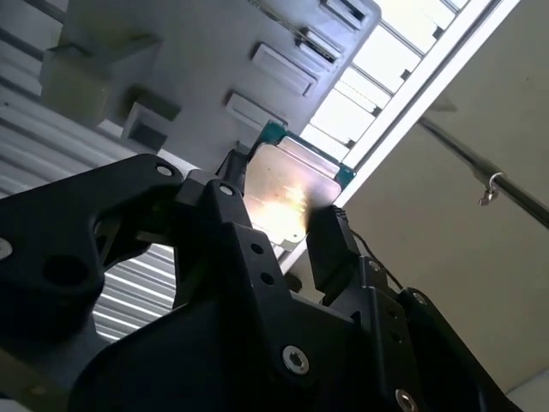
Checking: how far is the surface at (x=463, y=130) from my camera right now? 48.7 inches
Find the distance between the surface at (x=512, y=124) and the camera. 48.4 inches
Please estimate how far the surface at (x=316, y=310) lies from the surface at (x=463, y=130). 54.1 inches
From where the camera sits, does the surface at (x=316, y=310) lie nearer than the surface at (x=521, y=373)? yes
